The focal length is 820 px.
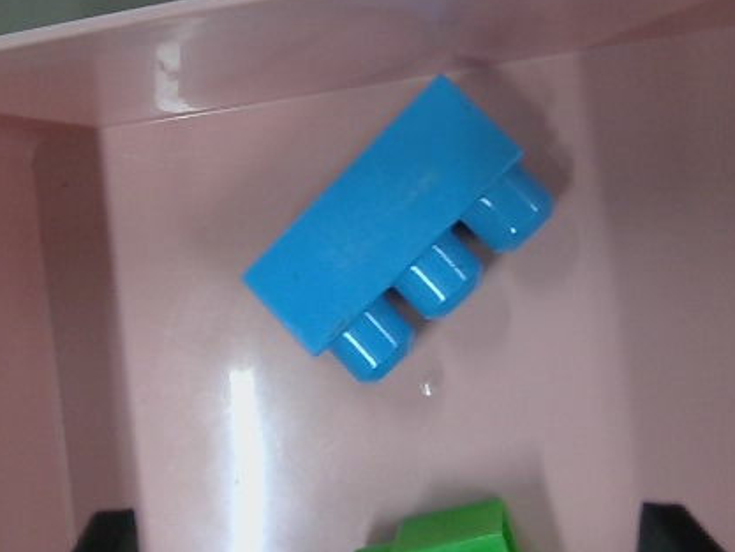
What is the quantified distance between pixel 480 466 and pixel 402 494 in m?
0.03

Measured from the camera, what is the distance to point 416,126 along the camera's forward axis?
26.8 centimetres

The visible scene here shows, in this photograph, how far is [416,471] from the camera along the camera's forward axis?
30.8cm

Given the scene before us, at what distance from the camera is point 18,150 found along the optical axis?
314 mm

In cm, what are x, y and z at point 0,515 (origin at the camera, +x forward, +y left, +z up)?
(28.4, 12.8, -8.4)

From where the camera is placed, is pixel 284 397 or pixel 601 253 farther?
pixel 284 397

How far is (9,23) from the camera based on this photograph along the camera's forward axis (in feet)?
1.07

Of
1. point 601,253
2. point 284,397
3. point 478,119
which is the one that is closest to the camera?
point 478,119

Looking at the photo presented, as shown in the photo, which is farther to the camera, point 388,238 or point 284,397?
point 284,397

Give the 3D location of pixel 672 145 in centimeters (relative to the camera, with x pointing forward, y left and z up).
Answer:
(28.6, -10.5, 4.5)

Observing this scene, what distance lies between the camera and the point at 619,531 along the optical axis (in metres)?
0.30

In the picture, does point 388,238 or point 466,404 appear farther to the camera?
point 466,404

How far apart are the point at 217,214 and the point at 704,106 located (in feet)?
0.58

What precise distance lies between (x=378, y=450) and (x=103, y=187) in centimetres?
14.8

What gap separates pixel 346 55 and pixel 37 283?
157 millimetres

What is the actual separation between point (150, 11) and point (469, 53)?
0.371 feet

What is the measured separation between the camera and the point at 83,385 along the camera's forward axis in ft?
1.07

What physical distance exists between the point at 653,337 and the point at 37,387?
0.23 m

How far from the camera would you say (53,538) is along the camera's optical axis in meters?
0.31

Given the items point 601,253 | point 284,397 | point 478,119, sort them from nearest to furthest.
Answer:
point 478,119, point 601,253, point 284,397

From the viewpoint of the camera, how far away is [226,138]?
1.018 feet

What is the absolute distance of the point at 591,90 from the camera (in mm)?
289

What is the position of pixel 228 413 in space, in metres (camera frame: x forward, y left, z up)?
(0.317, 0.054, -0.053)
